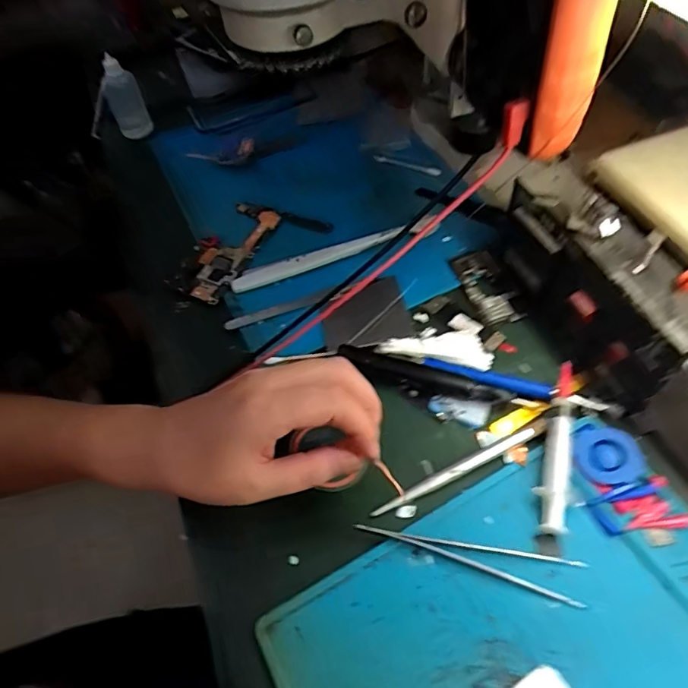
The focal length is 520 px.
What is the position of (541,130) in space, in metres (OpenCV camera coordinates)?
(0.107, -0.116, 0.282)

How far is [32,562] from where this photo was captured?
1095 millimetres

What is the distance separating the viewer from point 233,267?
451mm

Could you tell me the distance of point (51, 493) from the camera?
1092mm

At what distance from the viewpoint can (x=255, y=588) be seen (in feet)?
1.02

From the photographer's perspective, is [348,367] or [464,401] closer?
[348,367]

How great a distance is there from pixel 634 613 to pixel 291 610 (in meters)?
0.18

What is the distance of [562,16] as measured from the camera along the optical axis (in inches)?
9.08

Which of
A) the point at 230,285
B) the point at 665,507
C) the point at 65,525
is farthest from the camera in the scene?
the point at 65,525

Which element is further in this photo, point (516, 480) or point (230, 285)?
point (230, 285)

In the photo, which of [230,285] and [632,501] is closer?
[632,501]

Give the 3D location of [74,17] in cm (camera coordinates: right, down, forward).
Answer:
(-38.7, -46.8, 74.8)

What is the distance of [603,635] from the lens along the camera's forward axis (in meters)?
0.27

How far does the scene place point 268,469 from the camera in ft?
0.93

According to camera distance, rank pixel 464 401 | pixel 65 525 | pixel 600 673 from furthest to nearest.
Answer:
pixel 65 525 → pixel 464 401 → pixel 600 673

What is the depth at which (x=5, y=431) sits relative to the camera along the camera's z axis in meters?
0.33

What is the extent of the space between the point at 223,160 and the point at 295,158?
76 millimetres

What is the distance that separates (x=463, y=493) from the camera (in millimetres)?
325

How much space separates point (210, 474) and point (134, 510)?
0.97 meters

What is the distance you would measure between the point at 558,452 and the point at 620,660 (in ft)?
0.36

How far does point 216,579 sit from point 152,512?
91.4cm

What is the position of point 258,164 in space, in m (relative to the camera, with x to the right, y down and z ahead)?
(-0.088, -0.186, 0.539)

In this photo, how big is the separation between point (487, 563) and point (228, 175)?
44.5 centimetres
